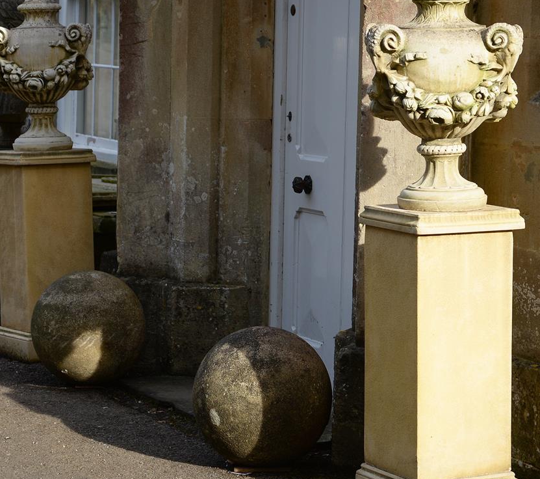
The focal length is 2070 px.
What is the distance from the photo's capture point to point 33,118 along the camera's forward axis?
1274 cm

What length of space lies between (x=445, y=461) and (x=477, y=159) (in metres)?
1.86

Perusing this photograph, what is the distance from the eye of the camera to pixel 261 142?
39.2 feet

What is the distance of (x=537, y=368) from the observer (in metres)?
8.79

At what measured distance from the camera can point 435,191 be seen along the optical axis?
7.90 metres

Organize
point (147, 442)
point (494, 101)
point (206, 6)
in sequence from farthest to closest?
point (206, 6)
point (147, 442)
point (494, 101)

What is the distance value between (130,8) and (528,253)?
13.1 ft

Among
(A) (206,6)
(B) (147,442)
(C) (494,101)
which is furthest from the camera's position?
(A) (206,6)

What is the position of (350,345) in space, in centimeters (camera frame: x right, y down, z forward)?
(36, 47, 920)

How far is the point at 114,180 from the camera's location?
15.8m

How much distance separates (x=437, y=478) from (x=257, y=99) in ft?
14.3

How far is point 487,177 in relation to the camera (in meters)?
9.26

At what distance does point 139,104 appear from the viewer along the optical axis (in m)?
12.2

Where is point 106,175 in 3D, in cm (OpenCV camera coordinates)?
(-130, -51, 1644)

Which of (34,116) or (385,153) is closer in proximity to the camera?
(385,153)

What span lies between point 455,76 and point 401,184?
4.75ft

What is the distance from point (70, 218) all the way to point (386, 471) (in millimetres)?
4888

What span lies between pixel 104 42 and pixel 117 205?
5218 mm

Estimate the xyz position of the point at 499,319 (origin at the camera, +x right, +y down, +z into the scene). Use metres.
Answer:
(0.89, 0.31, 8.05)

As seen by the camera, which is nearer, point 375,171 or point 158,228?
point 375,171

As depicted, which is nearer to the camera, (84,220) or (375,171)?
(375,171)

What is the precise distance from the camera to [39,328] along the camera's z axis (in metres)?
11.3

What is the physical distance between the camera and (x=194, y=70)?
38.8ft
